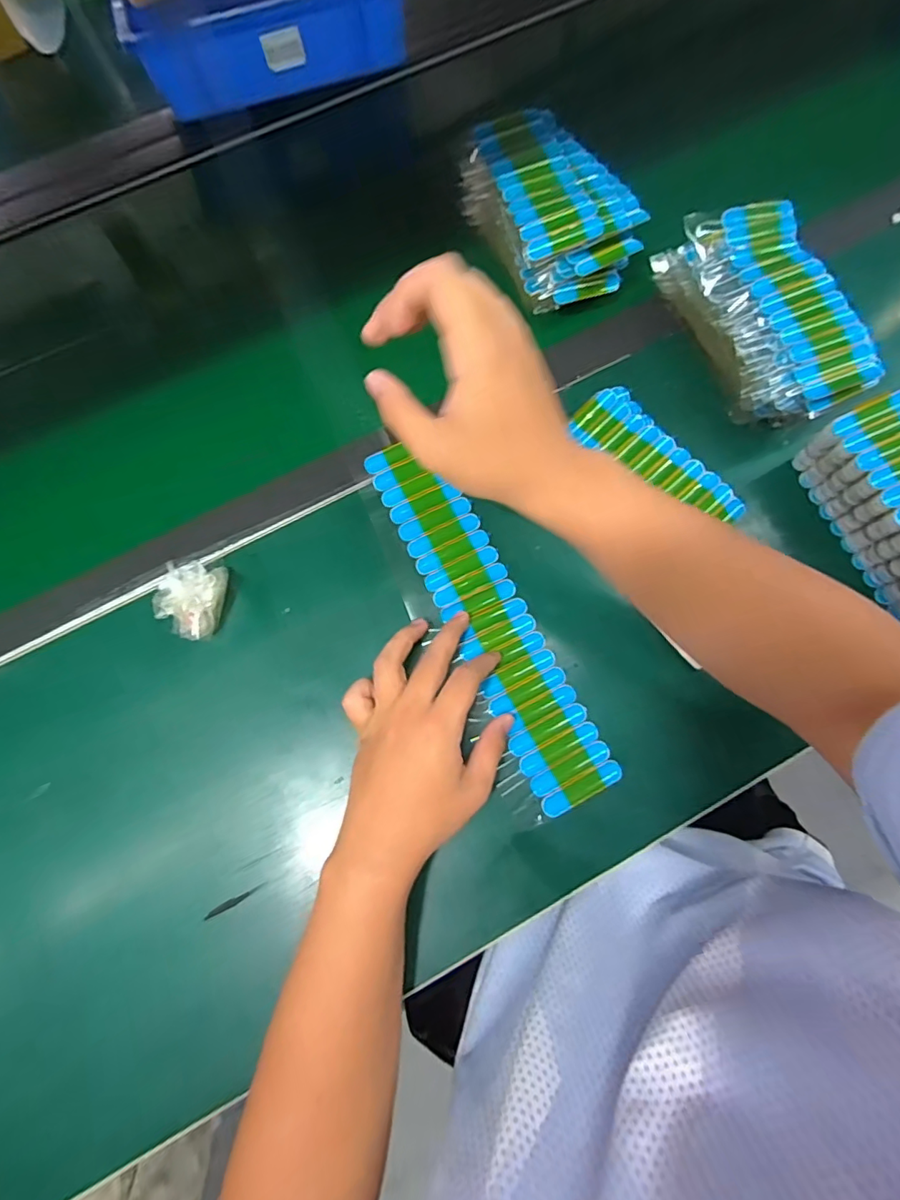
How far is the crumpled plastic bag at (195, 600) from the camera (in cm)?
40.1
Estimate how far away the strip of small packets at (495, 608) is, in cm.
39.8
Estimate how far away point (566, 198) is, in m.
0.425
